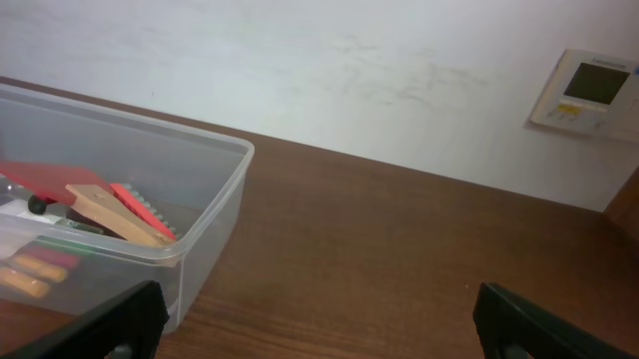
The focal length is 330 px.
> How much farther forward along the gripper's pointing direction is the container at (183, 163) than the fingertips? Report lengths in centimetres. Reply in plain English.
Moving straight along its axis, the tool tip reaches the level of the container at (183, 163) after 26.5 centimeters.
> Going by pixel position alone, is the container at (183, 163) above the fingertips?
Yes.
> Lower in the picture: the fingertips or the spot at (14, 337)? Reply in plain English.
The spot at (14, 337) is lower in the picture.
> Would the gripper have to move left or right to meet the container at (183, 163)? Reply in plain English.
The lateral correction needed for the container at (183, 163) is to the left.
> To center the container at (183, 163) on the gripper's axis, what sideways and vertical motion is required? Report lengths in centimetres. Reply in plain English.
To center the container at (183, 163) on the tool axis, the gripper moves 15.2 centimeters to the left and 6.4 centimeters down.
